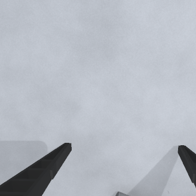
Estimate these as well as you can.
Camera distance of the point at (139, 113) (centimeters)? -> 14.8 centimeters
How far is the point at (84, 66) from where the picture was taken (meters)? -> 0.149 meters
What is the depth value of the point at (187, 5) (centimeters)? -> 13.1 centimeters
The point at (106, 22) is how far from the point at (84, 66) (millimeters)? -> 36 millimeters
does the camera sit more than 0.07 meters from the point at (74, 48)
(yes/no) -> yes
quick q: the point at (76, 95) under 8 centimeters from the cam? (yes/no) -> no
